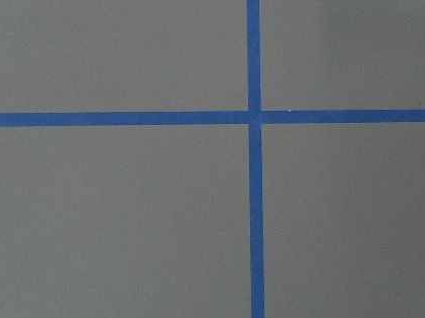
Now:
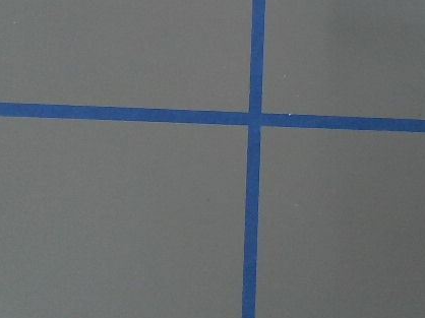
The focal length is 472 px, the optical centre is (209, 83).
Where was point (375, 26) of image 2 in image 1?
[371, 18]
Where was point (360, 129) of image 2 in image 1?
[360, 122]
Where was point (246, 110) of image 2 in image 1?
[245, 108]
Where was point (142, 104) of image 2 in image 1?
[141, 107]
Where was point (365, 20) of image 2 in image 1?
[360, 13]
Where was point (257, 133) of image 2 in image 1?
[258, 131]
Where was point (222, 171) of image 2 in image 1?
[224, 170]
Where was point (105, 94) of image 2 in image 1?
[103, 100]
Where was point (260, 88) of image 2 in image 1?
[259, 86]
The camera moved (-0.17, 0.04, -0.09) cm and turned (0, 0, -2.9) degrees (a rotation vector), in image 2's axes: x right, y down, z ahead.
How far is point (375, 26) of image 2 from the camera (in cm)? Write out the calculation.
Same point in image 1: (371, 18)
Lens distortion: small
With the camera's turn undone = (371, 18) rotated by (0, 0, 2.9) degrees = (374, 26)
Disparity in x = 374 - 375 = -1 px, too small to triangulate
Depth ≈ 38.1 cm
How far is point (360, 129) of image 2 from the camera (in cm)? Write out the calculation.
Same point in image 1: (360, 122)
Lens distortion: small
With the camera's turn undone = (360, 122) rotated by (0, 0, 2.9) degrees = (358, 130)
Disparity in x = 358 - 360 = -2 px, too small to triangulate
Depth ≈ 37.7 cm
